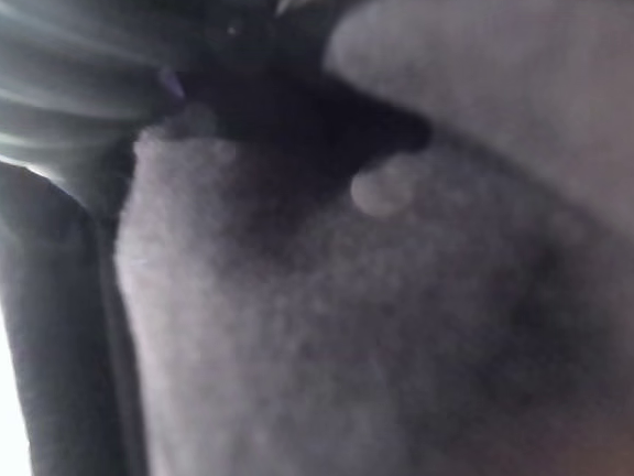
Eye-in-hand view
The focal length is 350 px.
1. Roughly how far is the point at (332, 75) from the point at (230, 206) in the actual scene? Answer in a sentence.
The distance of the point at (332, 75) from the point at (230, 206) is about 3.2cm.
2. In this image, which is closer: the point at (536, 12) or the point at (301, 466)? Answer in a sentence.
Of the point at (536, 12) and the point at (301, 466), the lower depth value goes to the point at (301, 466).
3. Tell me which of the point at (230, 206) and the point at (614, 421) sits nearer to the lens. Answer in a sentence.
Between the point at (230, 206) and the point at (614, 421), the one that comes first in depth is the point at (614, 421).
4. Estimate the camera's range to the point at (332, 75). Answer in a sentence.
The distance from the camera to the point at (332, 75) is 6.7cm.
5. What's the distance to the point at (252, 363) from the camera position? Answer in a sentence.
The depth of the point at (252, 363) is 7.4cm.
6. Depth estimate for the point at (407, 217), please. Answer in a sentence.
The distance between the lens and the point at (407, 217) is 6.2cm.
